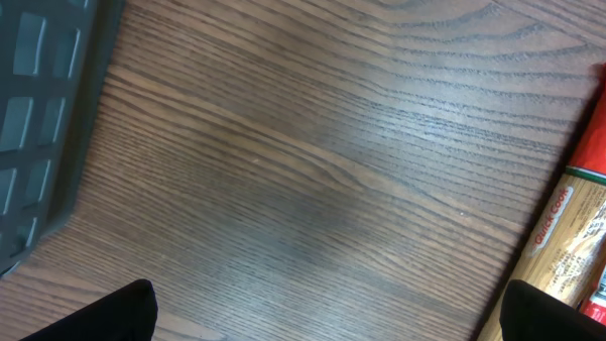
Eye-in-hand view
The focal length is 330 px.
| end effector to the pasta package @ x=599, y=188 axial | 4.0 in |
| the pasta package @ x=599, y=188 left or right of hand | Right |
